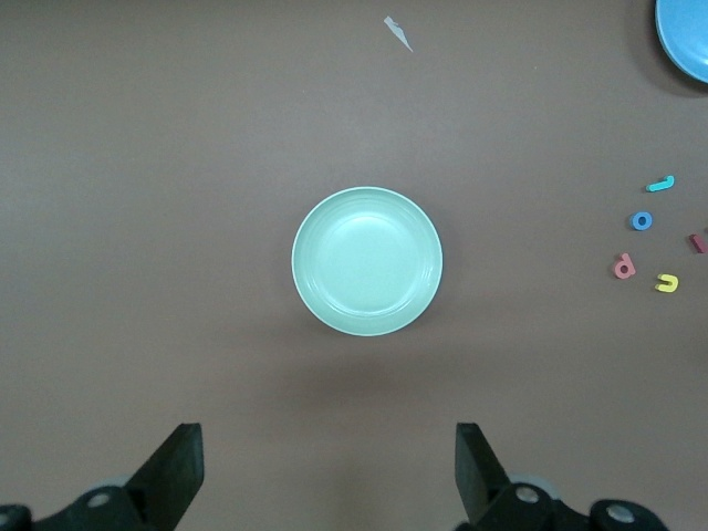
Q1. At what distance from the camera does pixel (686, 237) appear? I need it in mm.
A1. 572 mm.

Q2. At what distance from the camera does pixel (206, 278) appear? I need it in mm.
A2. 596 mm.

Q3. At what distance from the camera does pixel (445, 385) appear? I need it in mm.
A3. 607 mm.

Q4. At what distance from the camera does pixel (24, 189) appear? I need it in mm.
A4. 587 mm.

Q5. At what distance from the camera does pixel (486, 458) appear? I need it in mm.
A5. 122 mm.

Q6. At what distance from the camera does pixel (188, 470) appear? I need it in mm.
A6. 137 mm.

